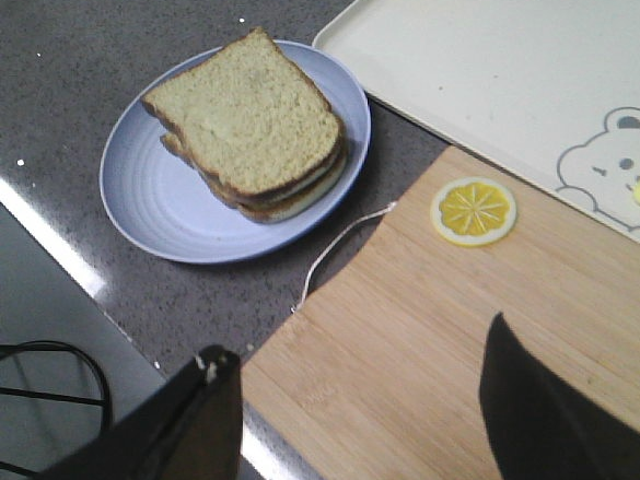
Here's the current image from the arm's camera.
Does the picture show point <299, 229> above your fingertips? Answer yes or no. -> Yes.
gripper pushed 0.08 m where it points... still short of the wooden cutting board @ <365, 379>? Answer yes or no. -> Yes.
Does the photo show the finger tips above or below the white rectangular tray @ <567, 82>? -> Below.
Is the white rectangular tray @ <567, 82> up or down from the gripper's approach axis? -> Up.
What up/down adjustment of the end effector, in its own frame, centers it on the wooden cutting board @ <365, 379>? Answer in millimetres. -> 132 mm down.
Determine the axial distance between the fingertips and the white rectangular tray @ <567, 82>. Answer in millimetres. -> About 356 mm.
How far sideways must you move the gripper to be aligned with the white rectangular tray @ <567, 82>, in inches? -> 6.8 in to the right.
